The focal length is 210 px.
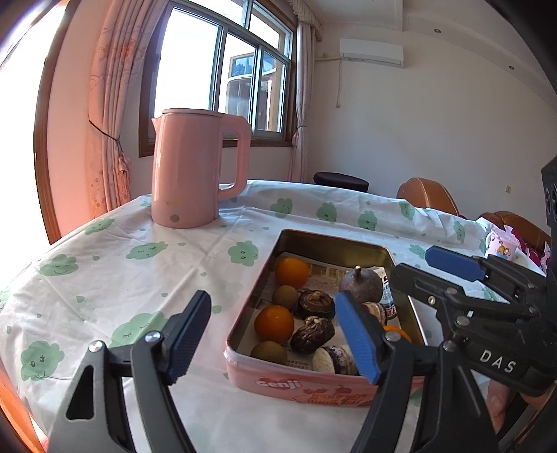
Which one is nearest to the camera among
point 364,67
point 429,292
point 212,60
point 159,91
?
point 429,292

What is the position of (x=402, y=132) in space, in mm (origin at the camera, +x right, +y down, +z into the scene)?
(1509, -1229, 1901)

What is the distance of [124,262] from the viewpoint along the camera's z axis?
245 millimetres

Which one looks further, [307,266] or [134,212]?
[134,212]

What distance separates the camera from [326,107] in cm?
219.4

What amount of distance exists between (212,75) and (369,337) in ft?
5.431

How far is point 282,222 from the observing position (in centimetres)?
40.4

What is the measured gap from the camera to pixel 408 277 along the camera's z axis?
11.4 centimetres

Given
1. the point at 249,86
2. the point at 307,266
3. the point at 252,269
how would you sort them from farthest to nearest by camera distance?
the point at 249,86, the point at 252,269, the point at 307,266

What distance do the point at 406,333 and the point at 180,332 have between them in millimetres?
185

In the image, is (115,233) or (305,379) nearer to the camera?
(305,379)

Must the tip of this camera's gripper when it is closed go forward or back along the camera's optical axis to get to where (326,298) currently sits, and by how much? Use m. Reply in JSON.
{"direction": "forward", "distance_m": 0.068}

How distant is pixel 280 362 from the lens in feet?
0.452

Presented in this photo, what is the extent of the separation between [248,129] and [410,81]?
263.2 cm

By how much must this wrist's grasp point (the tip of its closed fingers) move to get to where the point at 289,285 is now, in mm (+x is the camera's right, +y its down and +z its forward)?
(19, 17, 102)

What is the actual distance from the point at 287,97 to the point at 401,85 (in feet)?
4.604

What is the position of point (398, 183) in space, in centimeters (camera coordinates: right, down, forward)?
(149.6, -65.0, 215.6)

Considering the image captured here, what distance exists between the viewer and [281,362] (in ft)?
0.452

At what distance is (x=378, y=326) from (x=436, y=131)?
2.760m

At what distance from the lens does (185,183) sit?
34.0cm

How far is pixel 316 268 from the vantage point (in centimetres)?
28.1

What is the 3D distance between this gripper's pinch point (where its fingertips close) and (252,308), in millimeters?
71

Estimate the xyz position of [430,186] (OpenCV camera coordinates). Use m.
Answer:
(1.141, -0.373, 1.200)

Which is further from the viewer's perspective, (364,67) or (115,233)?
(364,67)

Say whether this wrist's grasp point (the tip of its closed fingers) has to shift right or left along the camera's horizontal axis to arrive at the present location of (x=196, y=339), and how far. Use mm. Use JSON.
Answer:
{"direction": "left", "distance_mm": 36}

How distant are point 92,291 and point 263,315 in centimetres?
20.9

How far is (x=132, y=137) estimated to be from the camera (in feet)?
2.531
